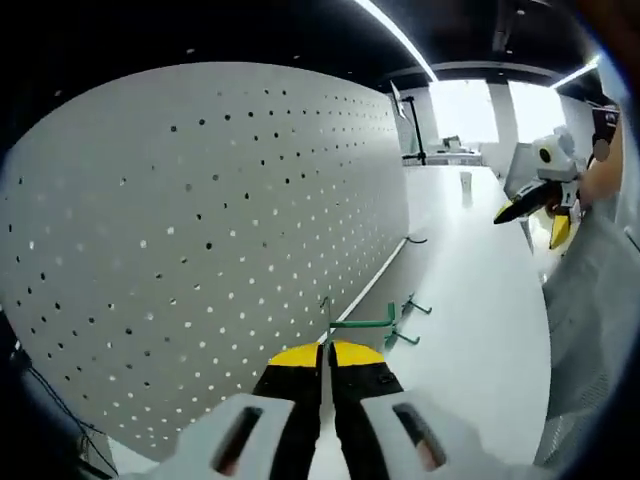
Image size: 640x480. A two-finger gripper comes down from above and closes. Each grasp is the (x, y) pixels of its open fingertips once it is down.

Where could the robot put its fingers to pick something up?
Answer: [[343, 350], [364, 328]]

